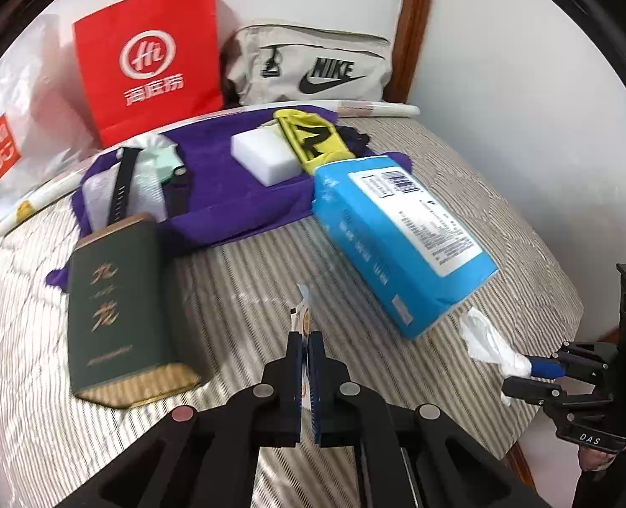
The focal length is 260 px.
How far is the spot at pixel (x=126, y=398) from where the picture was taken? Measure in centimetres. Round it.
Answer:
It's 11 cm away.
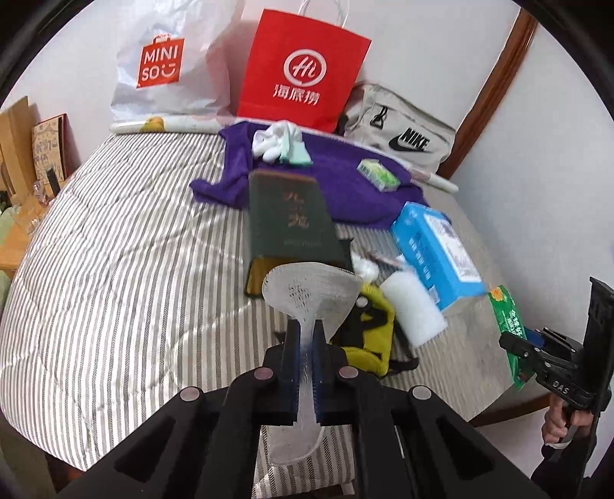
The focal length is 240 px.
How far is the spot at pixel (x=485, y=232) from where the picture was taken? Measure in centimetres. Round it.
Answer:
It's 59 cm away.
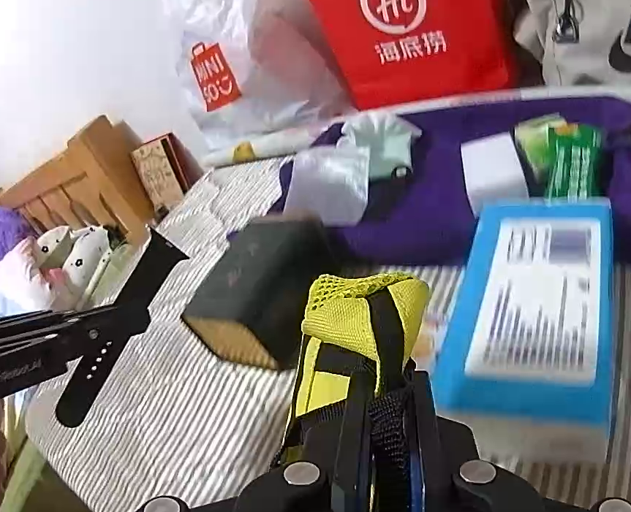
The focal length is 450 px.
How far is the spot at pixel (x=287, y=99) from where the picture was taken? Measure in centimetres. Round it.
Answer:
It's 61 cm away.
